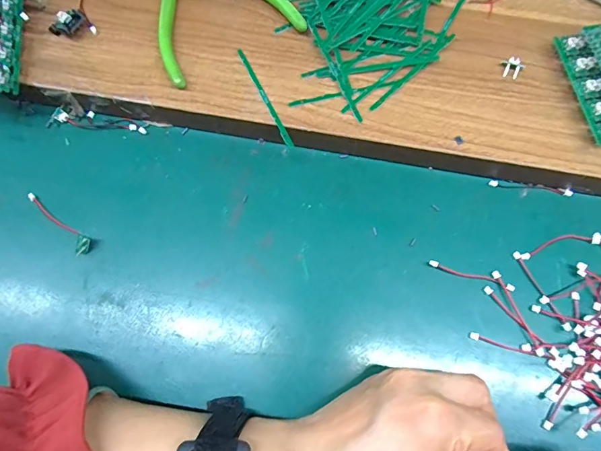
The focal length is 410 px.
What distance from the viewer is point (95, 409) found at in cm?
21.7

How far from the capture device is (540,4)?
316 millimetres

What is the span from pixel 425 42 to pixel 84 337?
311 mm

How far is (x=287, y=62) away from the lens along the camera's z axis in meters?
0.300

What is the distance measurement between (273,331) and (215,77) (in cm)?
18.3

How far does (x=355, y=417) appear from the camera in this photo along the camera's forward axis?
0.208 m

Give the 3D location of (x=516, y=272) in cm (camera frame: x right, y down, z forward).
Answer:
(14.6, 3.2, 27.8)

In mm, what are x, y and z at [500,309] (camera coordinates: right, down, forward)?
(132, 56, 271)

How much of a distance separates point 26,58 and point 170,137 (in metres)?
0.118

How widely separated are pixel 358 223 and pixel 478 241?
8.4 centimetres

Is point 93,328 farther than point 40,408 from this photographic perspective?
Yes

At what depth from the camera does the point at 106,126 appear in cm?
31.5

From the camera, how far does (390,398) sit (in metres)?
0.203

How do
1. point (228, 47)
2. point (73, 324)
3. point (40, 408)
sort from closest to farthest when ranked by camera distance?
1. point (40, 408)
2. point (73, 324)
3. point (228, 47)

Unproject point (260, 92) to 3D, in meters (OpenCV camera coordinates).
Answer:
(-0.028, -0.094, 0.292)

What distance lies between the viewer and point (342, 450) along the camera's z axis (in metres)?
0.198

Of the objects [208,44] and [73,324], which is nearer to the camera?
[73,324]

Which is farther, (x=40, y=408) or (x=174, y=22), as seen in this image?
(x=174, y=22)

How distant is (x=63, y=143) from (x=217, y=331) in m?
0.187

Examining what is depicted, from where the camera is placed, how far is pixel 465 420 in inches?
7.75

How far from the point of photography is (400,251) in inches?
11.17

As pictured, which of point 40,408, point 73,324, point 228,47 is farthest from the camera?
point 228,47

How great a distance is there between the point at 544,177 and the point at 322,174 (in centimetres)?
15.9
